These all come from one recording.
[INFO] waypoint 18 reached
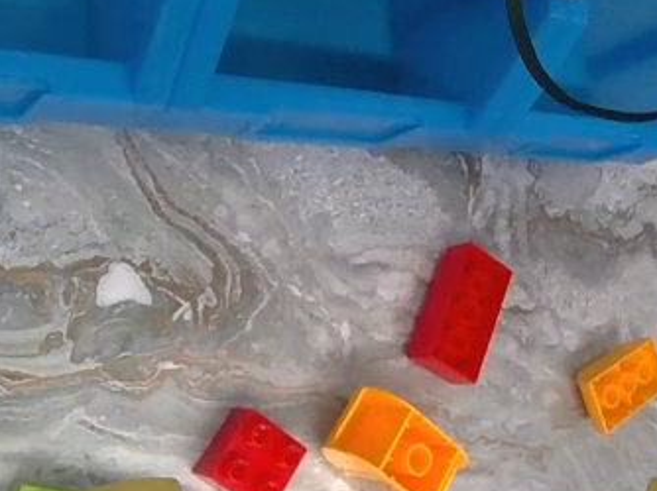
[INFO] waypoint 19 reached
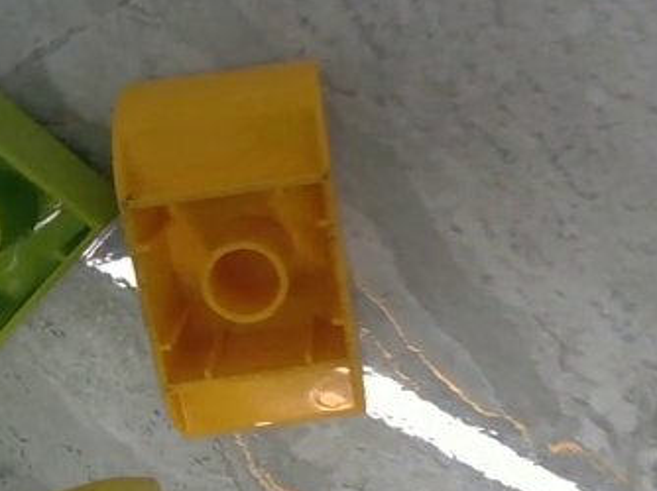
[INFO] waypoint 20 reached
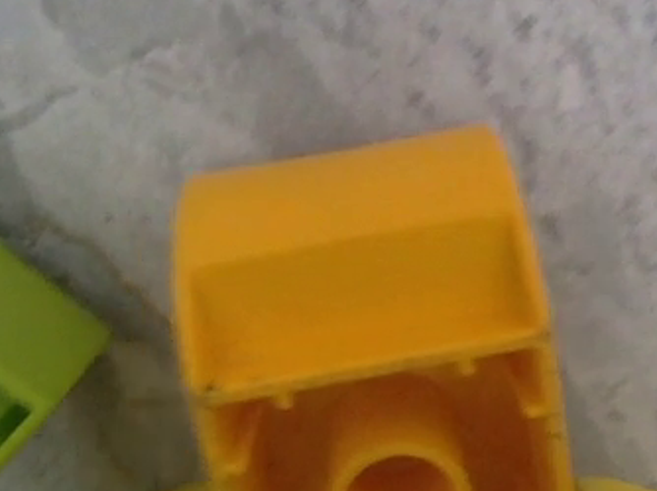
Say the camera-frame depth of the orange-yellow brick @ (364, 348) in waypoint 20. 63 millimeters
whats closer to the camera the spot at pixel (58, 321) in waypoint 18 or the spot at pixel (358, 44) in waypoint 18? the spot at pixel (58, 321) in waypoint 18
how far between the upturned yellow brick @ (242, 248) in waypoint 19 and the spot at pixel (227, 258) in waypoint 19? 6 millimeters
